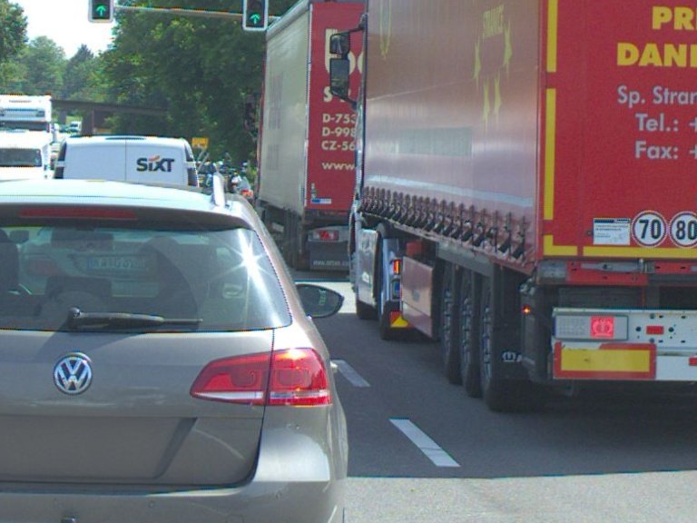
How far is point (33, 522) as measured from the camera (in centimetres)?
893

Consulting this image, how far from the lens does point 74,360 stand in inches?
358

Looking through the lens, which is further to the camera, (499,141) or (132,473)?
(499,141)

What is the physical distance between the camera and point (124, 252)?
9189mm

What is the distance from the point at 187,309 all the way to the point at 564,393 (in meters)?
10.6

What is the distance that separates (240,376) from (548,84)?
9.03m

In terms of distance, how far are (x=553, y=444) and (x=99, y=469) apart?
861cm

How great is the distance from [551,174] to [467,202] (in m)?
5.57

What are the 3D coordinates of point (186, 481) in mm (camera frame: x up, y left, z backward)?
(-636, 471, -9067)

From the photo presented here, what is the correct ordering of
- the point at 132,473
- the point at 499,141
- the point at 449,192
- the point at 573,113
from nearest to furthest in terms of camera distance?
the point at 132,473, the point at 573,113, the point at 499,141, the point at 449,192

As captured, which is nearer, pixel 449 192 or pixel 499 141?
pixel 499 141

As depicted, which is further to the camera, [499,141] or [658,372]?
[499,141]

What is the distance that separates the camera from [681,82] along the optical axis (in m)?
16.8

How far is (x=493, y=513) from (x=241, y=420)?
5191 millimetres

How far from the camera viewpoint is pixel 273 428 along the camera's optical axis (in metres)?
9.10

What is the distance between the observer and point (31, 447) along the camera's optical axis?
9102 mm

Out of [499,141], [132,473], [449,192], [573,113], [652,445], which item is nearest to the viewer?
[132,473]

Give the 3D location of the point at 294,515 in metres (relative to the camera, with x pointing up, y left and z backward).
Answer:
(-0.74, 0.16, -9.14)

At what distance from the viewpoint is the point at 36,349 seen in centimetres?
909

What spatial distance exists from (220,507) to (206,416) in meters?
0.27

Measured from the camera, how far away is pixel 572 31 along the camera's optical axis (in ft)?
54.9

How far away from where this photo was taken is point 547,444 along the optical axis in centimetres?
1782

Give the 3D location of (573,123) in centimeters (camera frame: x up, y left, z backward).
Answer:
(73, -119, -1658)
